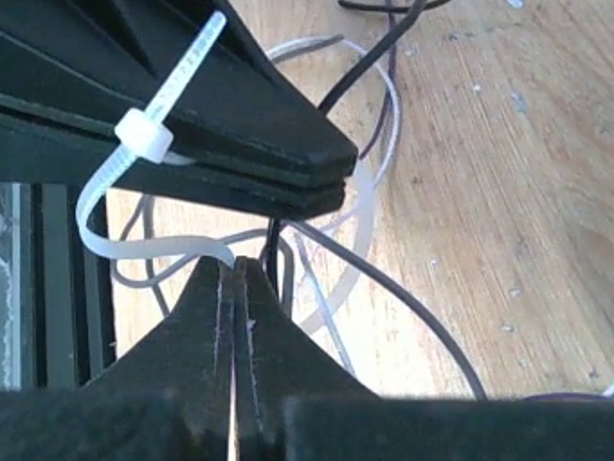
> How far away does the surface at x=571, y=198 sit from the point where this was shot, in inches? No need to be exact. Number only.
9
> How much more distant than the surface at x=251, y=180 is the surface at x=591, y=247, in inches? No need to be exact. Number only.
3
> Compare the depth of the surface at x=596, y=125 and the surface at x=179, y=92. Which is farther?
surface at x=596, y=125
> How far does the camera sit from the surface at x=195, y=330, in inches? No need to be exact. Number only.
4
